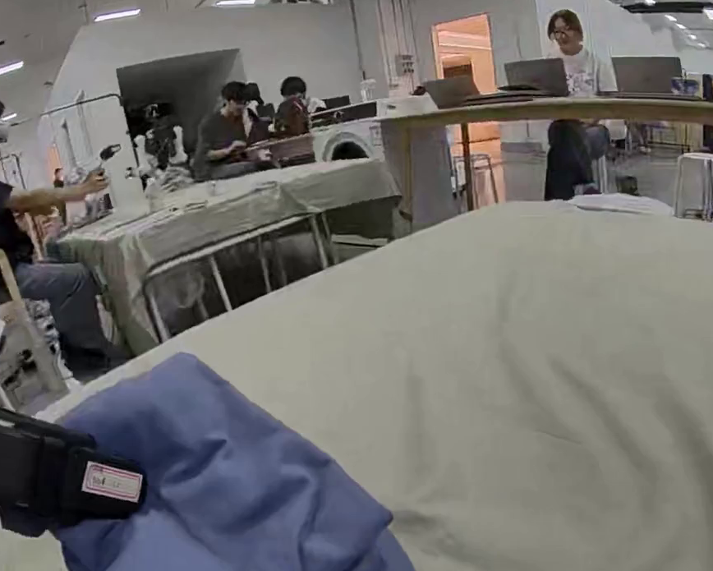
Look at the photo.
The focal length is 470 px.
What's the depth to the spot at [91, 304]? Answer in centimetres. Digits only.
177.4
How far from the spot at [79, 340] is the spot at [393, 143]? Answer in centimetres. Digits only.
175.4
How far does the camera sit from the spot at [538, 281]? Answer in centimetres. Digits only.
59.8
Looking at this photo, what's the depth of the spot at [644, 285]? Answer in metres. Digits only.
0.533
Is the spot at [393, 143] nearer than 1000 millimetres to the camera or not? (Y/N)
N.
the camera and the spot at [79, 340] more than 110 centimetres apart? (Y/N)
Y.
